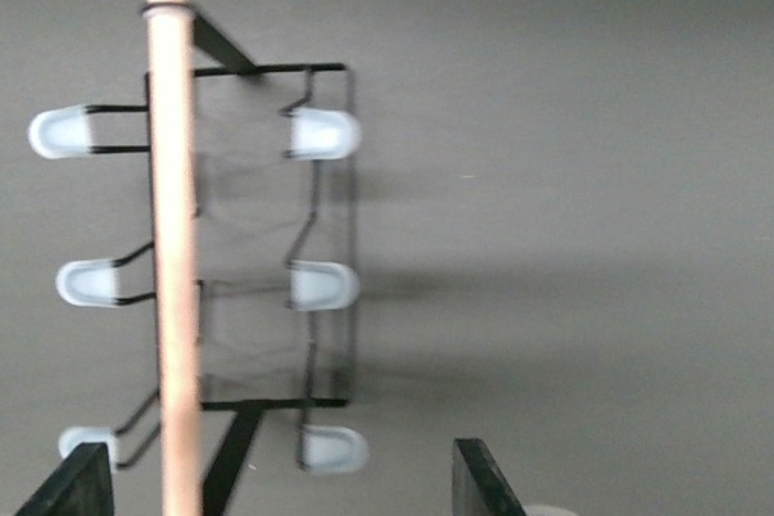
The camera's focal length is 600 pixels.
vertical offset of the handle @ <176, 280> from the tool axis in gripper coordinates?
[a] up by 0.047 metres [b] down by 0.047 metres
a
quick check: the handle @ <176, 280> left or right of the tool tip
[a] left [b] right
a
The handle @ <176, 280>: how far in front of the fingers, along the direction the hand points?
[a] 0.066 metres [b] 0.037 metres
a
